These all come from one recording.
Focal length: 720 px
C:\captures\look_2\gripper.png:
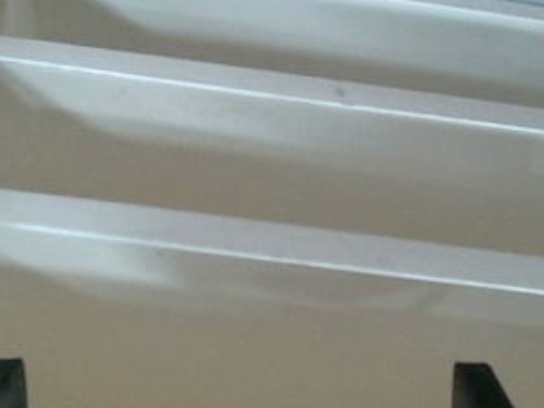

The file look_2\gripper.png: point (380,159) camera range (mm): 257
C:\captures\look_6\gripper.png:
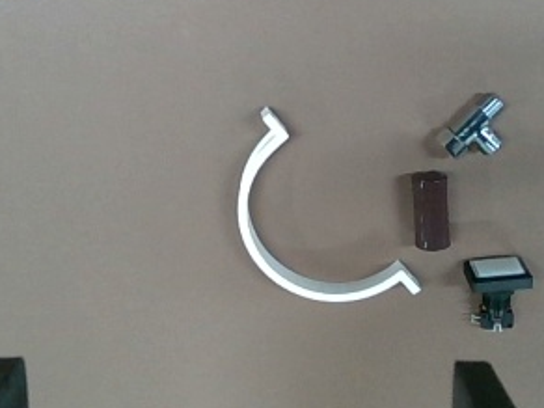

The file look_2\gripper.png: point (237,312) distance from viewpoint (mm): 213
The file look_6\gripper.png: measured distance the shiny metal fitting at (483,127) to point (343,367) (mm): 249
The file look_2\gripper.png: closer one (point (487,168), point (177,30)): point (487,168)
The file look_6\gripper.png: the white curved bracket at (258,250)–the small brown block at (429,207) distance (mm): 146
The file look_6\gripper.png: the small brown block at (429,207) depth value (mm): 593
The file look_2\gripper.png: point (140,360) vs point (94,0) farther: point (94,0)
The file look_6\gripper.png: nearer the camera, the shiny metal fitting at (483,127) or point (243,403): shiny metal fitting at (483,127)
